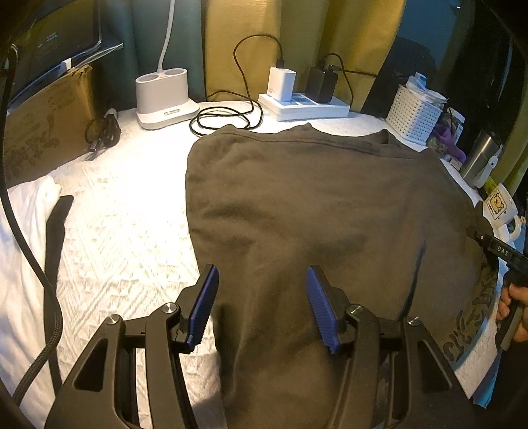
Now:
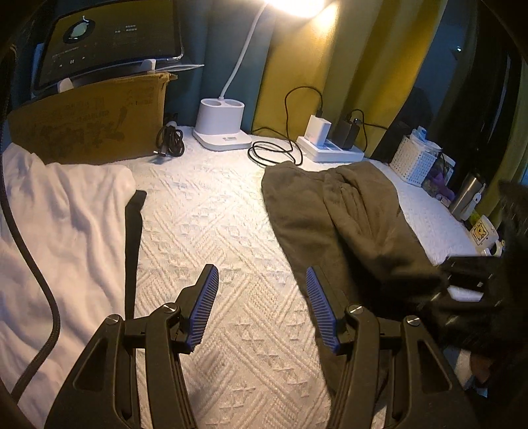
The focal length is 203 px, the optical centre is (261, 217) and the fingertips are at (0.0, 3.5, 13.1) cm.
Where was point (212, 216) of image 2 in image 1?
[124, 214]
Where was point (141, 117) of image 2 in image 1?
[68, 118]
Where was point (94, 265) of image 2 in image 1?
[23, 282]
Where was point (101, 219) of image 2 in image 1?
[28, 237]
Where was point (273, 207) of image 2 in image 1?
[193, 190]
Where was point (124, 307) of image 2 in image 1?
[43, 321]
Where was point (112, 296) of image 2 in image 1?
[33, 311]
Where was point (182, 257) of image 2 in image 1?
[89, 267]
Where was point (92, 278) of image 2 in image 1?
[23, 294]
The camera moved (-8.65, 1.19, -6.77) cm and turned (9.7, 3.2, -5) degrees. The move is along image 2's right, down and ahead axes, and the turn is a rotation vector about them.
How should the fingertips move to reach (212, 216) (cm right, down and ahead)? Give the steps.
In image 1: (124, 214)
Lens distortion: too large to triangulate
Depth ≈ 22.1 cm
Right of the camera ≈ -5.5 cm
Down from the camera ≈ -0.1 cm
Offset = (right, down, depth) - fingertips = (-5.5, -0.1, 22.1) - (0.0, 3.5, 13.1) = (-5.5, -3.6, 9.0) cm
Would closing now pinch that exact spot? no
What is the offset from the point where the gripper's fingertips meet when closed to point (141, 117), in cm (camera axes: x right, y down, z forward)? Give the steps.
In image 1: (68, 118)
Lens distortion: too large to triangulate
Depth ≈ 22.4 cm
Right of the camera ≈ -17.0 cm
Down from the camera ≈ -14.2 cm
Offset = (right, down, depth) - fingertips = (-17.0, -14.2, 22.4) - (0.0, 3.5, 13.1) = (-17.0, -17.7, 9.3) cm
Would closing now pinch that exact spot? no
